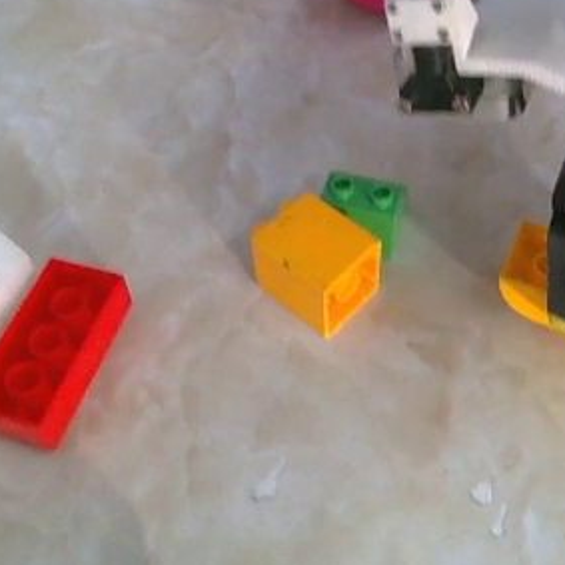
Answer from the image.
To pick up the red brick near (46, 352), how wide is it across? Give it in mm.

Around 35 mm.

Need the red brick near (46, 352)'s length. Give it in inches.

Around 2.6 in.

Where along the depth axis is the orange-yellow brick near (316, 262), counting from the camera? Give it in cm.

Around 28.9 cm.

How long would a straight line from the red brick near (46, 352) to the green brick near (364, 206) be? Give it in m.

Around 0.128 m.

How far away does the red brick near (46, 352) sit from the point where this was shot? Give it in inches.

Around 10.9 in.

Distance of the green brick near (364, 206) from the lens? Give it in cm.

Around 30.9 cm.

